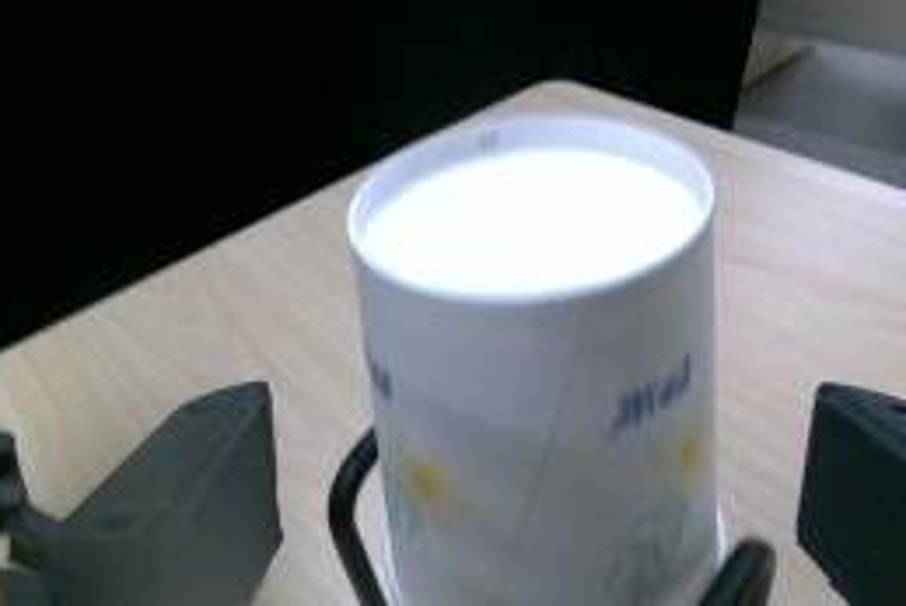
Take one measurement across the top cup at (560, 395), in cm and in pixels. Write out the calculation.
Actual size ≈ 5.4 cm
Edges: (374, 398), (710, 394)
Size in the image = √((710 − 374)² + (398 − 394)²) = 336 px
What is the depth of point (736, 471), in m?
0.31
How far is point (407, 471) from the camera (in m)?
0.12
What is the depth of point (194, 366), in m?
0.41
